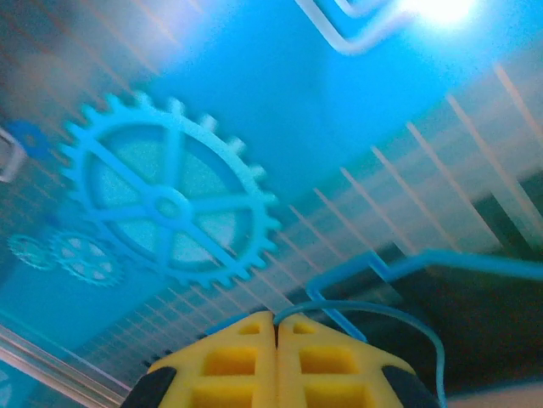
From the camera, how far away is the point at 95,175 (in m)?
0.42

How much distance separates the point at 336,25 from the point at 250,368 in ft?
0.88

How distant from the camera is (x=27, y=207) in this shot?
47.8 centimetres

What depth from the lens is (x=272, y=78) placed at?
0.980 ft

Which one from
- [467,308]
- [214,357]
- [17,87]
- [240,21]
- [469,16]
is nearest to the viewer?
[214,357]

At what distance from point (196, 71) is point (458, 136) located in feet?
0.81

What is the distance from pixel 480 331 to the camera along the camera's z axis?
0.42 metres

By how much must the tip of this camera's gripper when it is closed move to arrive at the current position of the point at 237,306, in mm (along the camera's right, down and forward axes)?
(-54, 115, 411)

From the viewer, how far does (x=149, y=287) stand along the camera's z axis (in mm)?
527

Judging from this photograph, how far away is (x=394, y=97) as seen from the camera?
0.28m

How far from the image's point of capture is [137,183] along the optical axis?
16.08 inches

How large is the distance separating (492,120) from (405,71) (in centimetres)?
8.6

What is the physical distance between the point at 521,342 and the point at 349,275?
238 mm

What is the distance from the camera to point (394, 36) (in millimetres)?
260

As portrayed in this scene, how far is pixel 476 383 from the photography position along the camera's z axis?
1.590 feet

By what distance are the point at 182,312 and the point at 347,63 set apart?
45.0 cm

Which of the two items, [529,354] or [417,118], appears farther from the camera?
[529,354]

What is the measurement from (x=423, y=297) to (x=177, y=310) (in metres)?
0.38

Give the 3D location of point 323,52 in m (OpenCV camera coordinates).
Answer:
(0.043, -0.130, 0.277)

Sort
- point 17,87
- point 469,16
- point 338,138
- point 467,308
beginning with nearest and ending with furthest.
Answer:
point 469,16 < point 338,138 < point 17,87 < point 467,308

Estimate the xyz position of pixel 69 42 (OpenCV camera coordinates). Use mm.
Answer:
(-199, -161, 322)

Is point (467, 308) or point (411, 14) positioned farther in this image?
point (467, 308)

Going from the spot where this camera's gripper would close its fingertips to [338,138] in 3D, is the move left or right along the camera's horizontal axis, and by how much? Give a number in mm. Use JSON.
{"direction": "right", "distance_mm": 61}

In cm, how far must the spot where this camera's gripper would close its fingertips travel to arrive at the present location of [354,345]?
2.8

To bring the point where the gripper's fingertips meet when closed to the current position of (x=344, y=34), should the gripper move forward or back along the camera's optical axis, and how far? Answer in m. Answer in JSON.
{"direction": "forward", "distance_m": 0.173}

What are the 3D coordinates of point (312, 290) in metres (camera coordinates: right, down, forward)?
(0.054, 0.111, 0.447)

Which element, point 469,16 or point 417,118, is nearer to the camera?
point 469,16
